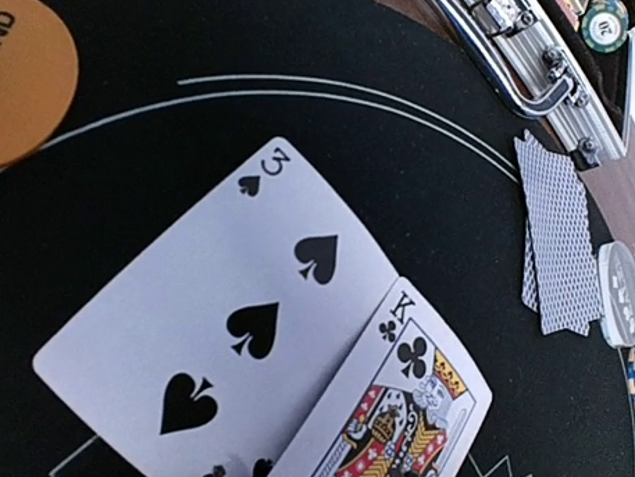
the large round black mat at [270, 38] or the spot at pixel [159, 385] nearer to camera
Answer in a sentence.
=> The spot at pixel [159, 385] sits closer.
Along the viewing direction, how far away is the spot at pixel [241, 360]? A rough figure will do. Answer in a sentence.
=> The depth is 11 cm.
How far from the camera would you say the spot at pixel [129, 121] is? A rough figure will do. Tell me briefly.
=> Maybe 10 cm.
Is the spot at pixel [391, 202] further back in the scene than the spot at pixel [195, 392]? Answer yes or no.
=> Yes
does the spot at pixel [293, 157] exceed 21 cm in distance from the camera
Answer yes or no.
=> No
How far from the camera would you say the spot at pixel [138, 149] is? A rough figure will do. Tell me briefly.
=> Depth: 10 cm.
